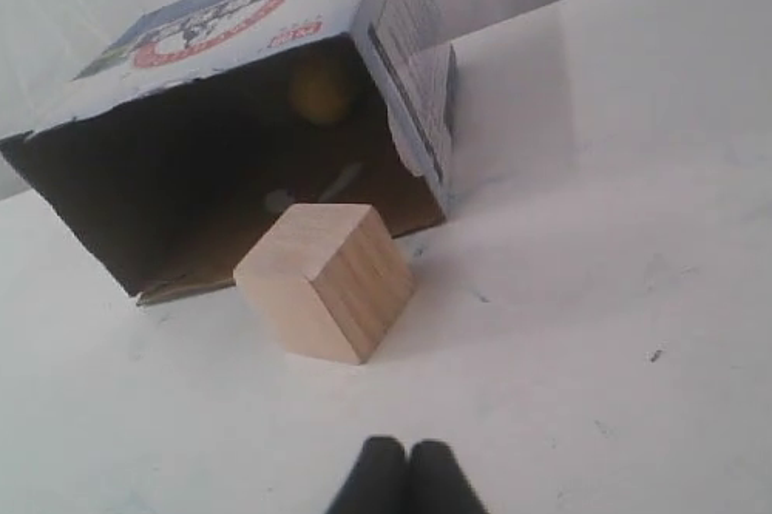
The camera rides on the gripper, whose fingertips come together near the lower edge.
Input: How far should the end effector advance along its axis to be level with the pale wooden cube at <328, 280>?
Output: 24.9 cm.
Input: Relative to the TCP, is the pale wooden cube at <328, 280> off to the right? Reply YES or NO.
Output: NO.
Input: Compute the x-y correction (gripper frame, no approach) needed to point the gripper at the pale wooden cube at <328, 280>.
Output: Left by 3.5 cm; down by 5.0 cm.
